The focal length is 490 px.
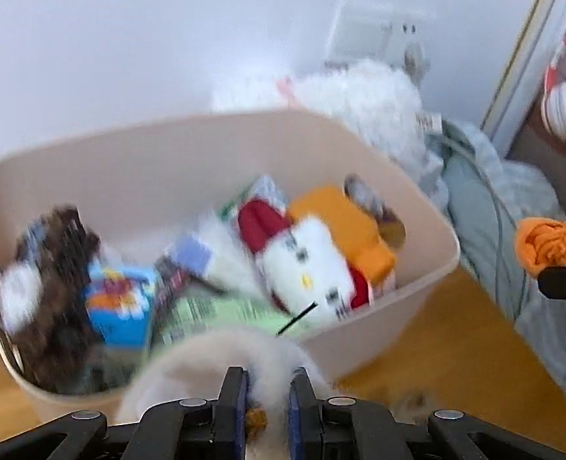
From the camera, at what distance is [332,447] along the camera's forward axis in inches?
3.80

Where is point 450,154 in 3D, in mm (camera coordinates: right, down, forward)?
(254, -116, 714)

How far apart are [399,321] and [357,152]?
15.0 centimetres

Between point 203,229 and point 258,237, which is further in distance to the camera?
point 203,229

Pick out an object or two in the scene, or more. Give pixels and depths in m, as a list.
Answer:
- beige plastic bin (426, 252): 0.359 m
- fluffy cream plush (216, 357): 0.141 m
- wooden desk (453, 337): 0.421 m

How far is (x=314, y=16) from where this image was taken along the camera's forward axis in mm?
542

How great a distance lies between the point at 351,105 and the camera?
0.47 m

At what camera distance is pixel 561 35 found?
2.220ft

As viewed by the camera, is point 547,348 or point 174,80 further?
point 547,348

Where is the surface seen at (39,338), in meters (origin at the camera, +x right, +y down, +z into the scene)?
(-0.114, 0.050, 0.207)

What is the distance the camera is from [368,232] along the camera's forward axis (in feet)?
1.14

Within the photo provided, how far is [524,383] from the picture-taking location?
1.306 feet

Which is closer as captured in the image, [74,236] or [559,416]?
[74,236]

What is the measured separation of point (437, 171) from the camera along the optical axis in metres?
0.58

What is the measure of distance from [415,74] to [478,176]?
0.17 metres

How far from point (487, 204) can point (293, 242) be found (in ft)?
1.39

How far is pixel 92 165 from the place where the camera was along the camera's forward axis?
34.4cm

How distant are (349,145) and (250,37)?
0.21 meters
